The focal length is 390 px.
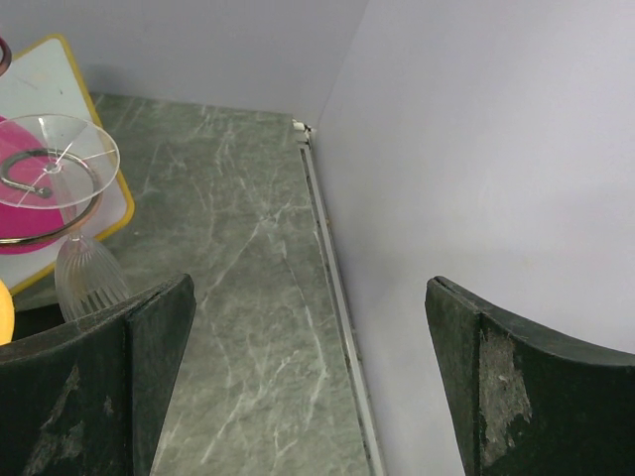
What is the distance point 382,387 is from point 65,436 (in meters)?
0.492

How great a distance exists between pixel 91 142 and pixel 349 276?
0.465m

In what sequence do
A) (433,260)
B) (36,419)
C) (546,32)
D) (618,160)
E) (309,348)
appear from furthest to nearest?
(309,348), (433,260), (546,32), (618,160), (36,419)

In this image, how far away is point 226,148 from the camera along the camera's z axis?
66.3cm

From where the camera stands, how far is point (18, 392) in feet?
0.213

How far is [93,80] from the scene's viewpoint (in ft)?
2.025

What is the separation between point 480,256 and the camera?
36.5 centimetres

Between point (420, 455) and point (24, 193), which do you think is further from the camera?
point (420, 455)

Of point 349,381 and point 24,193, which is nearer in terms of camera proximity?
point 24,193

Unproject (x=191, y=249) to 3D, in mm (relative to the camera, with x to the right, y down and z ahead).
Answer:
(-186, 20, 546)

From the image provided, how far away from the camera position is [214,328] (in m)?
0.499

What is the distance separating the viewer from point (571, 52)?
28.2 cm

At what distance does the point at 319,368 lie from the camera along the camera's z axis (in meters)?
0.515

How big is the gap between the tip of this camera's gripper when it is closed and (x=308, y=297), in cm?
42.2

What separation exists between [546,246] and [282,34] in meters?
0.497

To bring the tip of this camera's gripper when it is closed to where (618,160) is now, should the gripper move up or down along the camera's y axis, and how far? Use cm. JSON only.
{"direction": "up", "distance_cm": 6.6}

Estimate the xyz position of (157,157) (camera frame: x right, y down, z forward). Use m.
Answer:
(-0.263, -0.122, 0.609)

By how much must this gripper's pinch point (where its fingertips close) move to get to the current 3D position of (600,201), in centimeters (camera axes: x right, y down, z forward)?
(19.1, -4.0, 11.4)

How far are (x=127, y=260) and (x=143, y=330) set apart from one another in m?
0.452

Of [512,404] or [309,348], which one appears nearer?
[512,404]

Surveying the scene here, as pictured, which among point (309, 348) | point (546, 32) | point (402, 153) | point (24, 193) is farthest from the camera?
point (309, 348)

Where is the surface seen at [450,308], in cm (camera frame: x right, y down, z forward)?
(3.8, 2.2, 11.7)

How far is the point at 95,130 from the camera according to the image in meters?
0.198

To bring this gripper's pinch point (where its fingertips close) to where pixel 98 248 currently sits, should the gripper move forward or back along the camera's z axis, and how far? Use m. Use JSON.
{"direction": "forward", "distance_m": 0.111}

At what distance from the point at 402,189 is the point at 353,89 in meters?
0.222

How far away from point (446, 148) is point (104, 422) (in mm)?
393

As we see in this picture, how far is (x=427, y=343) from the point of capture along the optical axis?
0.439 metres
